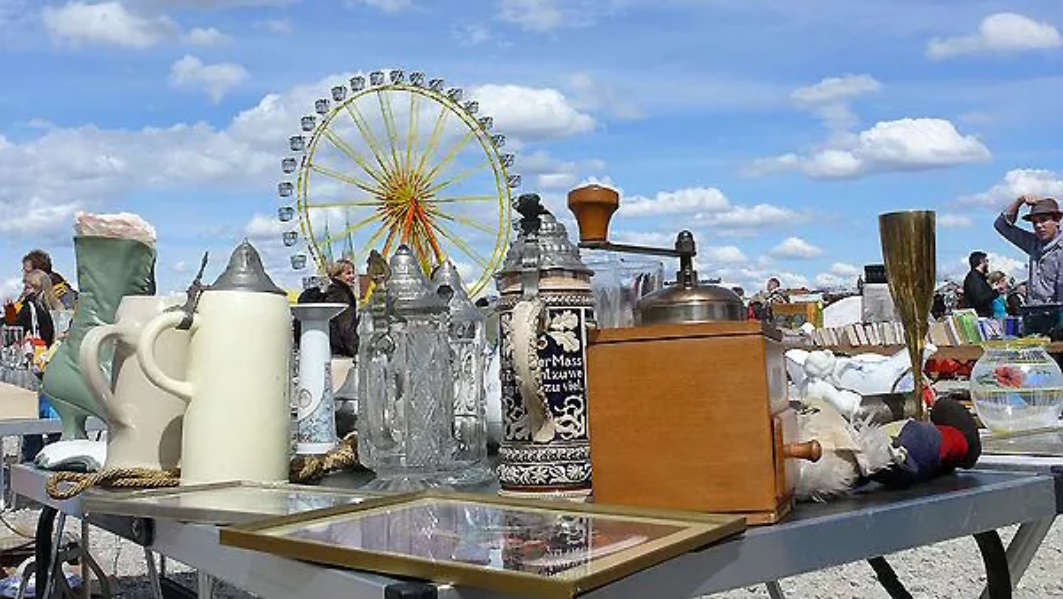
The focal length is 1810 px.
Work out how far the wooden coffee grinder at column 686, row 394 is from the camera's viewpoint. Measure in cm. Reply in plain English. The distance between the lens and the wooden coffee grinder at column 686, row 394 is 119.3 cm.
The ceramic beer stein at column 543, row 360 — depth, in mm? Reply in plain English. The camera sees the ceramic beer stein at column 543, row 360 at a depth of 1338 mm.
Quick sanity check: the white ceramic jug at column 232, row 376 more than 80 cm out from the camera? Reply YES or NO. YES
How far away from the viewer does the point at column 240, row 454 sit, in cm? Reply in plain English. Relative to the camera, the point at column 240, row 454 sits at a depth of 144.7 cm.
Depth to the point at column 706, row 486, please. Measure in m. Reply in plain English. The range from the camera to the point at column 706, row 486 is 1.186 m.
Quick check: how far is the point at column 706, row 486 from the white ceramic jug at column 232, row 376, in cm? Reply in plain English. As the crow flies, the point at column 706, row 486 to the white ceramic jug at column 232, row 376 is 44.3 cm.
